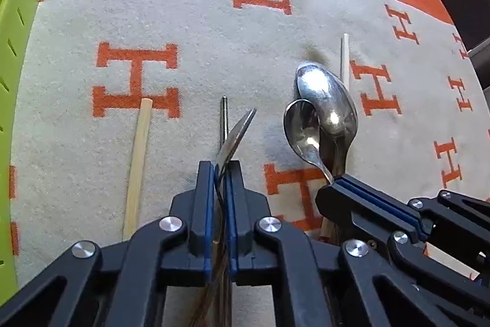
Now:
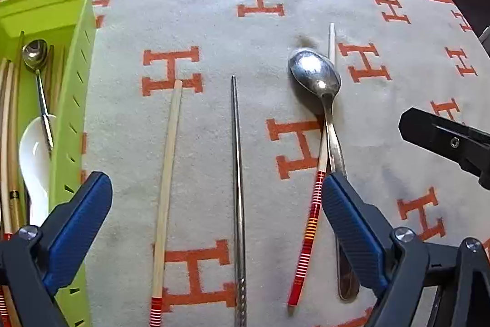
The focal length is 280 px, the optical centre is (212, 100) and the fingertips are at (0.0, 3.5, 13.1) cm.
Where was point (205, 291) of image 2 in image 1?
out of view
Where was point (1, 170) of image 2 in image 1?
out of view
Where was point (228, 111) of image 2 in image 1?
[214, 151]
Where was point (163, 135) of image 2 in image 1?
[121, 182]
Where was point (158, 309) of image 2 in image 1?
out of view
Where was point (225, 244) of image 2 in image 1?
[205, 326]
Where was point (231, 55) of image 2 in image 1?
[221, 64]
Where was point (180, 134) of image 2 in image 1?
[146, 182]
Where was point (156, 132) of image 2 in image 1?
[111, 177]
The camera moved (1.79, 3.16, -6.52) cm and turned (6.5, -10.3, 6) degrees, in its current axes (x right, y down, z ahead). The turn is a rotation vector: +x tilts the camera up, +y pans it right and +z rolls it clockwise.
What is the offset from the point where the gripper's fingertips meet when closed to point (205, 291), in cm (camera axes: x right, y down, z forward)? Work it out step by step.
Same point in image 1: out of view, so can't triangulate
Depth by eye ~ 13.6 cm
Right of the camera ~ -0.4 cm
Down from the camera ~ 11.2 cm
From the fingertips = (right, down, depth) - fingertips = (-0.4, 11.2, 13.6) - (0.0, 3.5, 13.1) = (-0.4, 7.7, 0.5) cm
If I closed now, would that point be between the fingertips? no
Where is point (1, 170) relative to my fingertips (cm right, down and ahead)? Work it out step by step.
Same point in image 1: out of view, so can't triangulate
Depth by eye ~ 15.6 cm
Right of the camera ~ -15.4 cm
Down from the camera ~ 5.1 cm
From the fingertips = (right, down, depth) - fingertips = (-15.4, 5.1, 15.6) - (0.0, 3.5, 13.1) = (-15.4, 1.6, 2.5) cm
If I closed now, would that point be between the fingertips? no
